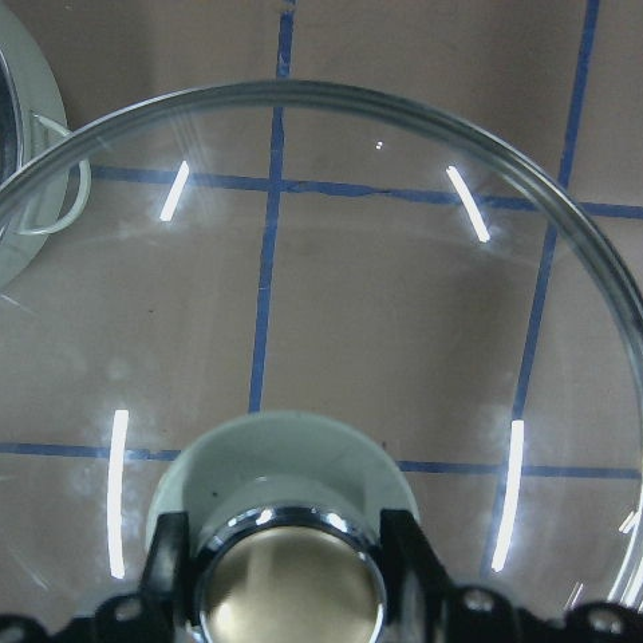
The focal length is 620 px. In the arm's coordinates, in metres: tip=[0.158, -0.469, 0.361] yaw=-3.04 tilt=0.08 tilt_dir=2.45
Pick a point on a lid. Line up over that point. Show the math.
Lid: pixel (331, 251)
Where the gripper would land: (283, 545)
Gap right in the picture ~ 0.086 m
Gap up in the picture ~ 0.055 m
Picture right, in the arm's axes = (cos(yaw), sin(yaw)) = (cos(-3.04), sin(-3.04)) = (-0.995, -0.101)
Picture up, in the arm's axes = (-sin(yaw), cos(yaw)) = (0.101, -0.995)
Move = gap right * picture right + gap up * picture up = 0.086 * (-0.995, -0.101) + 0.055 * (0.101, -0.995) = (-0.080, -0.063) m
New position = tip + move = (0.158, -0.469) + (-0.080, -0.063) = (0.078, -0.532) m
Distance to move = sqrt((-0.080)**2 + (-0.063)**2) = 0.102 m
Lined up before the move (within 0.02 m)? 0.102 >= 0.02, so no
